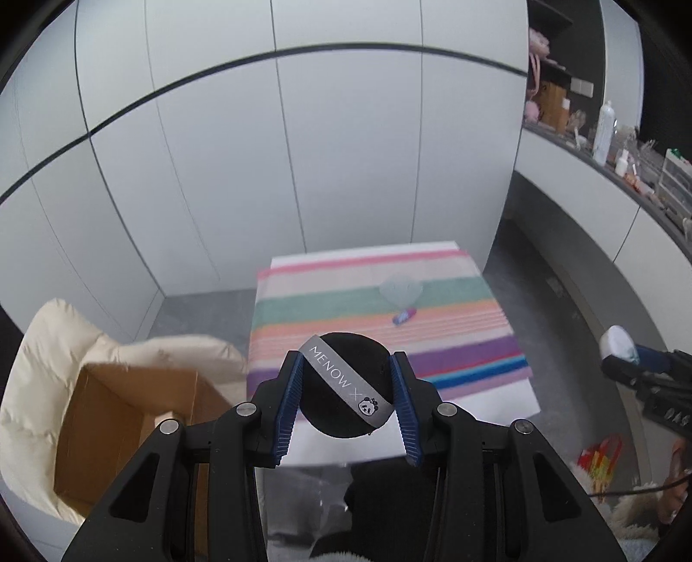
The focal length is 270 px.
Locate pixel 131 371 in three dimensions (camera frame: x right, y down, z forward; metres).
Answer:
(-0.324, 0.120, 0.298)

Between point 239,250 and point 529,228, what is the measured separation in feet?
5.72

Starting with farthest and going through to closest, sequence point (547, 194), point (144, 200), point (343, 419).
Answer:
point (144, 200)
point (547, 194)
point (343, 419)

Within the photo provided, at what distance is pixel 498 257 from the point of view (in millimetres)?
1317

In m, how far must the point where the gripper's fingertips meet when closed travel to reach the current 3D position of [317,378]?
0.02

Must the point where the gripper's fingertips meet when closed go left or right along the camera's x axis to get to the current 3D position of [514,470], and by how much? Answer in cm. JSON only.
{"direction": "right", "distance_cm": 4.8}

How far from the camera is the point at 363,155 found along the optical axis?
825 millimetres

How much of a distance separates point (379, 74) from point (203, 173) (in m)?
0.70

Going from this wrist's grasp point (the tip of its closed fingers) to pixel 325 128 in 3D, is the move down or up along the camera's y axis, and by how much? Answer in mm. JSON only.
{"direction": "up", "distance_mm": 567}

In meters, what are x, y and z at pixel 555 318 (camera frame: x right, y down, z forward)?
(1.039, 0.128, 1.005)

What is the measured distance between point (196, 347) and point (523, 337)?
1185mm

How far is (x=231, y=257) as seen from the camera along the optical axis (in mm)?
1107

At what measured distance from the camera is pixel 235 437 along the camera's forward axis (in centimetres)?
6.4

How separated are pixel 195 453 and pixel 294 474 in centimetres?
82.1

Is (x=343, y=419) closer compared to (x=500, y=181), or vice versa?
(x=343, y=419)

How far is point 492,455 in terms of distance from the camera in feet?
0.20

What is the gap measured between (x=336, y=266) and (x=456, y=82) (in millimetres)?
738

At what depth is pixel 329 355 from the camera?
4.73 inches

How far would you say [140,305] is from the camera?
104.0 cm

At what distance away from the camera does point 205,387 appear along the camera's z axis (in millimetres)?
302

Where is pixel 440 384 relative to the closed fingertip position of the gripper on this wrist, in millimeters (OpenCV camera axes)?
(174, 130, 305)

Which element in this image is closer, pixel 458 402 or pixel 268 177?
pixel 458 402

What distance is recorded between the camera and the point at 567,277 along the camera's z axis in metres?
1.11

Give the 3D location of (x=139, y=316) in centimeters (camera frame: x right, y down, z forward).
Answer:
(-100.7, 11.7, 102.8)

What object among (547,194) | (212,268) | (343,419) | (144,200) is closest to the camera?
(343,419)

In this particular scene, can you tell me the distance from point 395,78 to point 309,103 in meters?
0.29

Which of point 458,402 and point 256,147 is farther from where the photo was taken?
point 256,147
